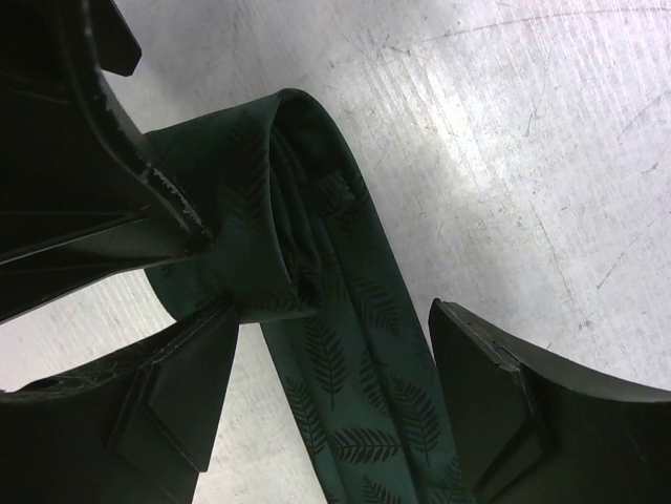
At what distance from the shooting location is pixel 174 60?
173mm

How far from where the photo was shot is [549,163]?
0.157 m

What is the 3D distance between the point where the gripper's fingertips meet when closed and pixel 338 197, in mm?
42

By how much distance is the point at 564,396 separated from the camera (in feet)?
0.208

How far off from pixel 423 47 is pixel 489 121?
0.038 meters

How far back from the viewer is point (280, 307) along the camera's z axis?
13.9 cm

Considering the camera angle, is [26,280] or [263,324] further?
[263,324]

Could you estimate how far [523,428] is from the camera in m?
0.076

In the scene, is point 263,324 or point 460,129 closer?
point 460,129

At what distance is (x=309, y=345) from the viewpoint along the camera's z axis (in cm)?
17.9

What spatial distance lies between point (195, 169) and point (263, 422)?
0.131 metres

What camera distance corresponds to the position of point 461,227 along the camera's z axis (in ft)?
0.547

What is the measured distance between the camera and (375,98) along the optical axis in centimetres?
16.3

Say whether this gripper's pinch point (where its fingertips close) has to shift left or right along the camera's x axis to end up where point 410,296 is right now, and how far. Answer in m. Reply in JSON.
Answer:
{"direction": "right", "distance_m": 0.036}

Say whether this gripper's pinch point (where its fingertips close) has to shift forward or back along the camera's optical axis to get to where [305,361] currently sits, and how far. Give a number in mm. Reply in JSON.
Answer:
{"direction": "forward", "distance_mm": 32}

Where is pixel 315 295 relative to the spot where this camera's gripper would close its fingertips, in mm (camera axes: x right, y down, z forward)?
(-4, -2, 7)

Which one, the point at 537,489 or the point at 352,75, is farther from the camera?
the point at 352,75

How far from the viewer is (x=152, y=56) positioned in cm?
17.5

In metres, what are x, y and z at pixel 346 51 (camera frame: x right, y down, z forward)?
(0.005, -0.078, 0.161)

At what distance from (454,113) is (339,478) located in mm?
168

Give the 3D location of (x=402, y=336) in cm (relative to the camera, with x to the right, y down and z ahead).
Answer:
(2.9, 3.6, 17.4)

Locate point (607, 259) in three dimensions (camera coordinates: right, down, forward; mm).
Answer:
(107, 4, 160)

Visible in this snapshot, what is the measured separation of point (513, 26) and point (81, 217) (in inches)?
6.09

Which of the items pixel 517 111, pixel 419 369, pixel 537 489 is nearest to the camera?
pixel 537 489

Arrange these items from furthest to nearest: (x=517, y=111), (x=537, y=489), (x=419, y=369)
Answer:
(x=419, y=369) → (x=517, y=111) → (x=537, y=489)

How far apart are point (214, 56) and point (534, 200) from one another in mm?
142
